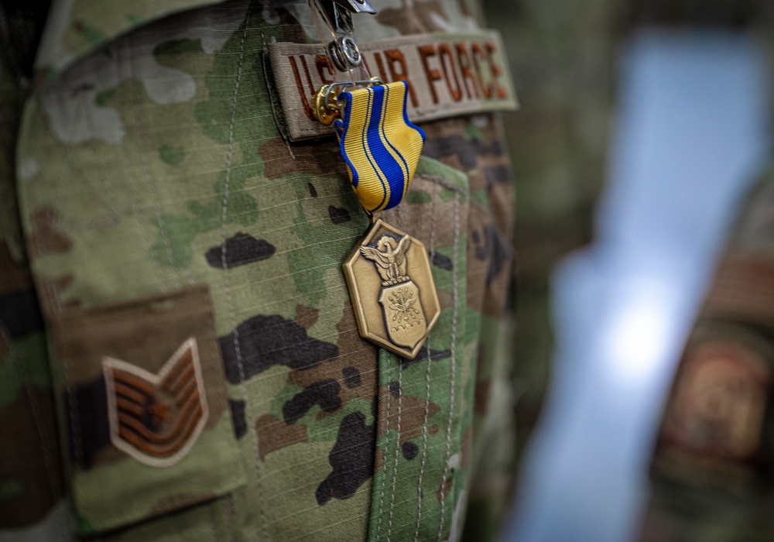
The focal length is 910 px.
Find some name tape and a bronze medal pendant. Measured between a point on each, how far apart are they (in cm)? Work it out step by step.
Name tape: pixel (392, 60), depth ≈ 37.9 cm
Bronze medal pendant: pixel (392, 289), depth ≈ 34.9 cm
Difference in the image plane ≈ 9.5 cm
Depth difference = 37.9 - 34.9 = 3.0 cm
Total distance = √(difference in the image plane² + depth difference²) = √(9.5² + 3.0²) = 10.0 cm
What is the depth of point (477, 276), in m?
0.395
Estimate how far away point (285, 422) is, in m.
0.333
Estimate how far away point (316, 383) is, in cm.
33.7
